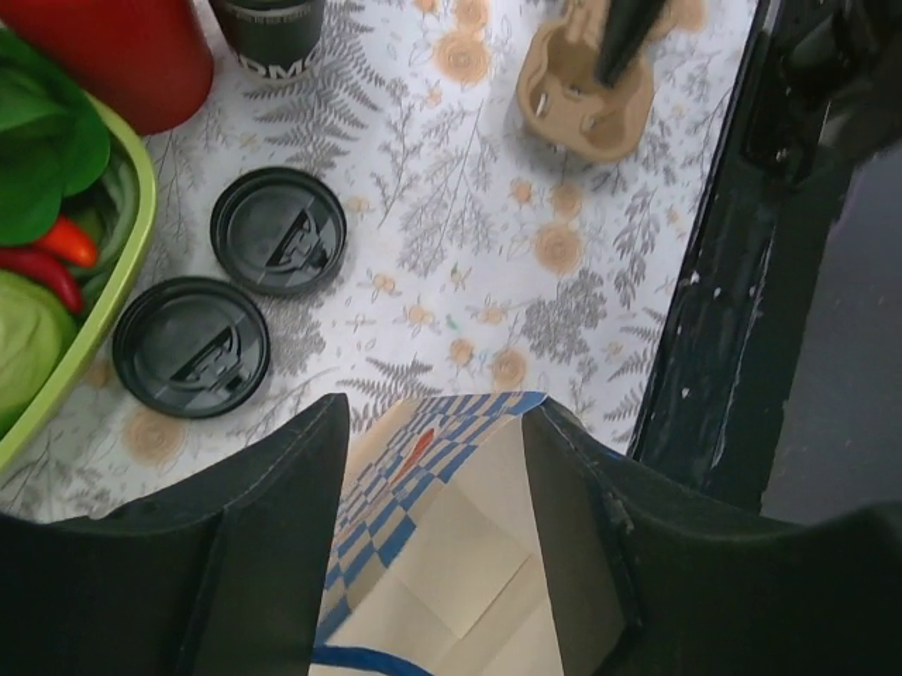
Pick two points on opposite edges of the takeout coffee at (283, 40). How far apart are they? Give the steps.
Real size ≈ 5.9 cm
Edge pixels: (226, 40), (317, 40)
Size in pixels = 317 − 226 = 91 px
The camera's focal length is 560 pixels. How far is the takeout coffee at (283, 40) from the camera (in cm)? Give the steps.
Distance = focal length × real size ÷ size in pixels = 560 × 5.9 ÷ 91 = 36.3 cm
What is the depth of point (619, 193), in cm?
46.0
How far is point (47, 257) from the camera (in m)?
0.308
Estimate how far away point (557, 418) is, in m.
0.123
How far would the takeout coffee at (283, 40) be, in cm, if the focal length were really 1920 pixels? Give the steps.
Distance = focal length × real size ÷ size in pixels = 1920 × 5.9 ÷ 91 = 124.5 cm
